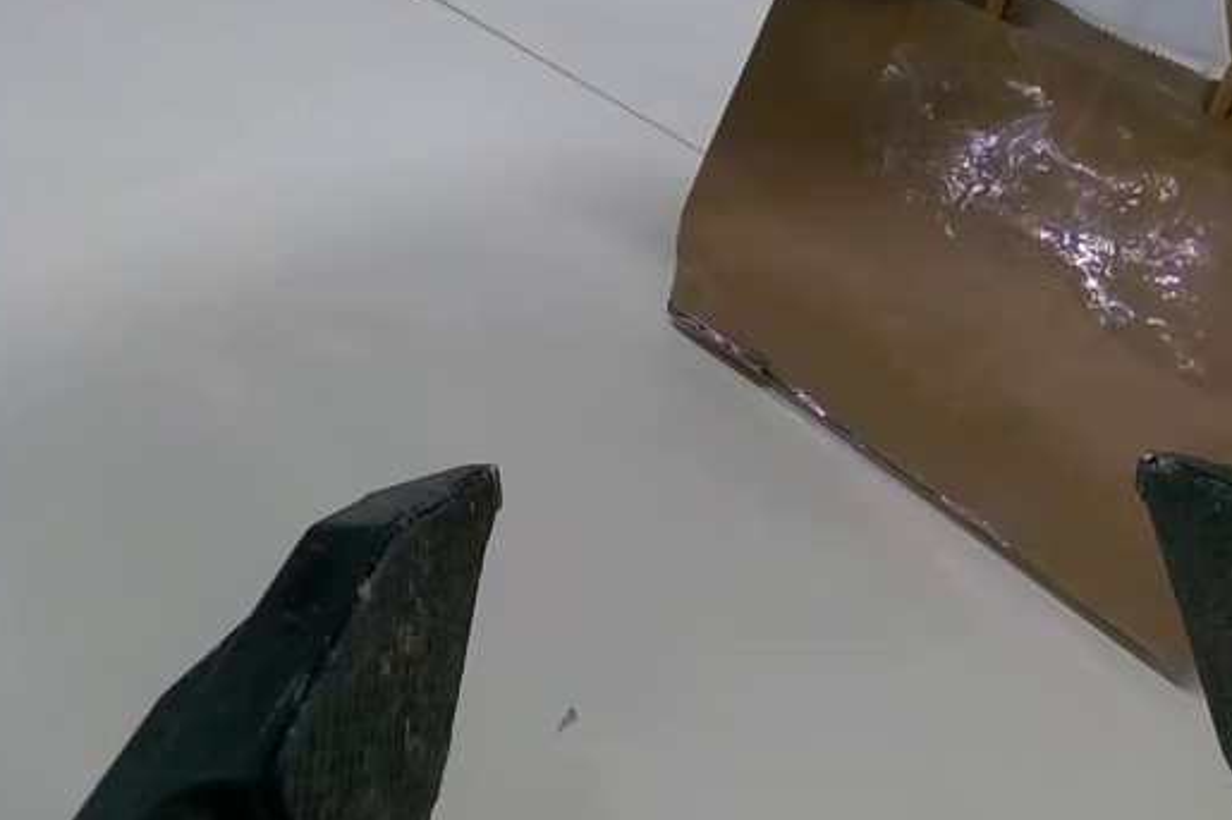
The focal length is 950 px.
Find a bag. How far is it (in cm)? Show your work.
Location: (1046, 290)
Endpoints: (890, 466), (1176, 65)
Apparent size = √((1176 - 890)² + (466 - 65)²) = 493 px
Real size ≈ 12.6 cm
Depth = focal length · real size / apparent size = 950 · 12.6 / 493 = 24.3 cm
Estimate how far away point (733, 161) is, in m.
0.288
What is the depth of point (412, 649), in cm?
7.8
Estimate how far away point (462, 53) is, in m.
0.486
